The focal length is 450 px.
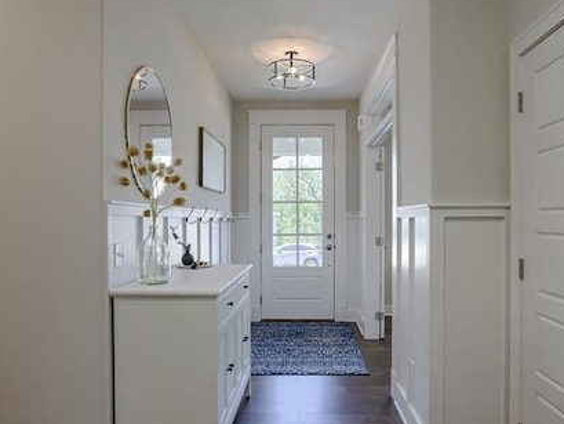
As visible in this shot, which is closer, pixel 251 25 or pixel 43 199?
pixel 43 199

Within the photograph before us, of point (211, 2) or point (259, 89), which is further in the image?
point (259, 89)

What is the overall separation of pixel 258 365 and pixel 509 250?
2281 millimetres

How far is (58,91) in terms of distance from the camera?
6.47ft

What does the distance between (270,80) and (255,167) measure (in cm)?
131

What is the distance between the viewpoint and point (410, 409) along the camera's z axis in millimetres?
2457

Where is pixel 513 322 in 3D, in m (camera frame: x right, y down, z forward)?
(1.06, 0.51, 2.01)

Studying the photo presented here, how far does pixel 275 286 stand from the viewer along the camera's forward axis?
5.28 m

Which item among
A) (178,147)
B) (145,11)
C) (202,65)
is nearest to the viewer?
(145,11)

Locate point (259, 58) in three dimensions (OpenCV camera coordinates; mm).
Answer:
(-178, -1273, 3795)

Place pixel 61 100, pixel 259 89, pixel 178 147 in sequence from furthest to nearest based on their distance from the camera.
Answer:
pixel 259 89 → pixel 178 147 → pixel 61 100

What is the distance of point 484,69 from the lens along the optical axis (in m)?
2.07

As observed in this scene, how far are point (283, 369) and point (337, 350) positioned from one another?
699 mm

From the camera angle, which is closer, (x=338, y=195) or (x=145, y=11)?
(x=145, y=11)

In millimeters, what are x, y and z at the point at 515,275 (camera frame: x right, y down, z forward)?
(1067, 290, 2007)

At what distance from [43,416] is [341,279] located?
3.66m

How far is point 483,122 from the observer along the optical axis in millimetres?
2065

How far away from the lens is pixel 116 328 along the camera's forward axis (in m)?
1.99

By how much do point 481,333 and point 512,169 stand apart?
78 centimetres

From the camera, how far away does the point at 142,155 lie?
2.43m

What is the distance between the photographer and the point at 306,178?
5.25 meters

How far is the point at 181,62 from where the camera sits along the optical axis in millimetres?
3107

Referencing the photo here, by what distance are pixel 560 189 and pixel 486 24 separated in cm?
90
